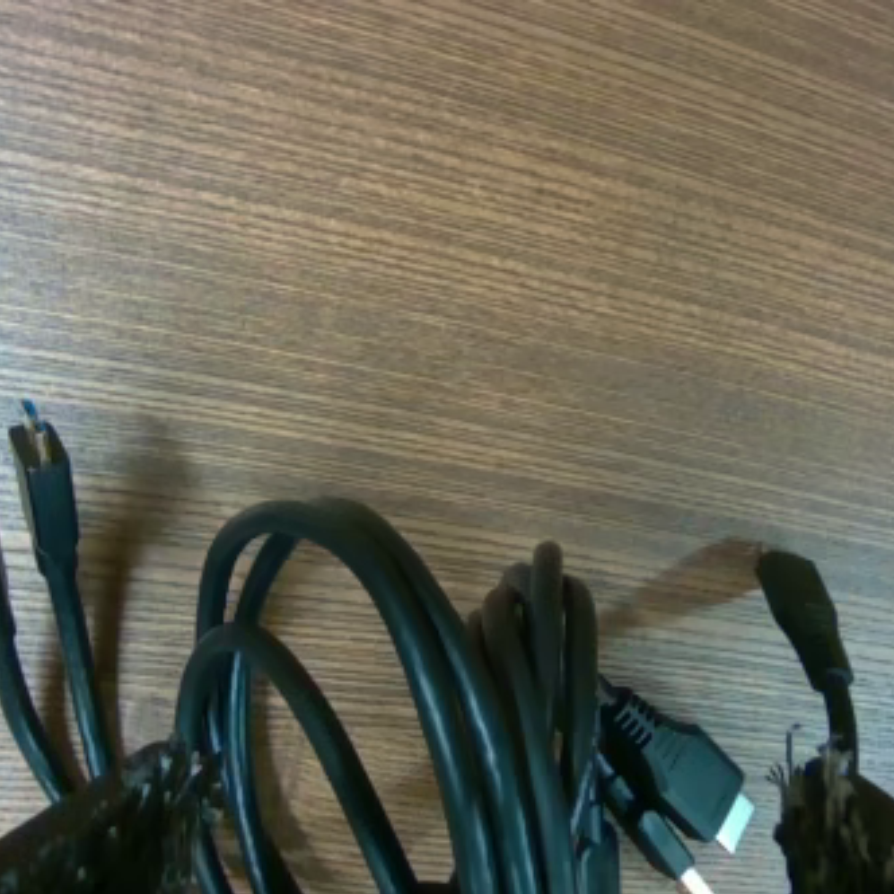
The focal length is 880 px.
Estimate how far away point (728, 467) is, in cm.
22.7
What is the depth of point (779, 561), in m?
0.23
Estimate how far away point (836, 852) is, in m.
0.08
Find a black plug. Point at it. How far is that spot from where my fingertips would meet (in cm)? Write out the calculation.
Where the fingertips would meet: pixel (496, 796), depth ≈ 9.5 cm
Black plug: pixel (679, 771), depth ≈ 21.1 cm
Forward = object depth - fingertip depth = 21.1 - 9.5 = 11.6 cm
Right of the fingertips ≈ 4.3 cm
Down from the fingertips ≈ 3.5 cm
Total distance = √(forward² + right² + down²) = √(11.6² + 4.3² + 3.5²) = 12.9 cm
